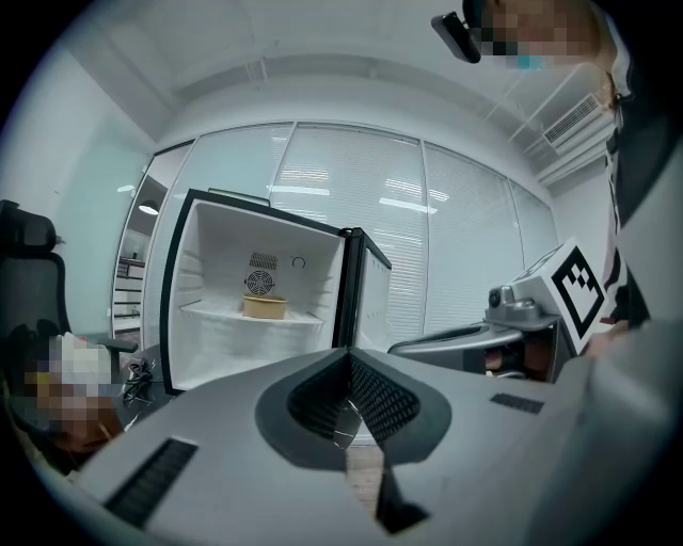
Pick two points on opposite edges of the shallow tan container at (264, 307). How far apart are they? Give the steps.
Physical size ≈ 10.1 cm
Edges: (243, 305), (285, 308)
Size in pixels = √((285 - 243)² + (308 - 305)²) = 42 px
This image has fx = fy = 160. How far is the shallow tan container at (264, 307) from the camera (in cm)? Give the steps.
Distance from the camera = focal length · physical size / size in pixels = 160 · 10.1 / 42 = 38.5 cm
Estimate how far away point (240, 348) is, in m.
0.45
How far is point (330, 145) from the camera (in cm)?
106.9
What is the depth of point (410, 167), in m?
1.08
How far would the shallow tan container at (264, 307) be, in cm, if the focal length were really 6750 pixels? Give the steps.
Distance from the camera = focal length · physical size / size in pixels = 6750 · 10.1 / 42 = 1623.2 cm
